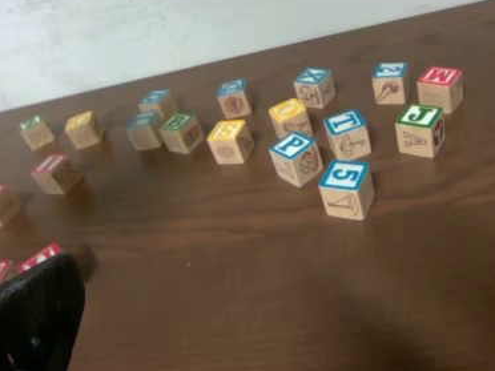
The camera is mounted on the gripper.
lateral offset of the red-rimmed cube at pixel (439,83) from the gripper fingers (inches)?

right: 5.0 inches

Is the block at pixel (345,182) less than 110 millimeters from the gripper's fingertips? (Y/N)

N

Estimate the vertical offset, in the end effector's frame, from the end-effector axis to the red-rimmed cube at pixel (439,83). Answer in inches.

down: 1.8 inches

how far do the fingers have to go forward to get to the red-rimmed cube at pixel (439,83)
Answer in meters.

~0.290 meters

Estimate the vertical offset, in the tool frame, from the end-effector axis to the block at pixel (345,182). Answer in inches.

down: 3.4 inches

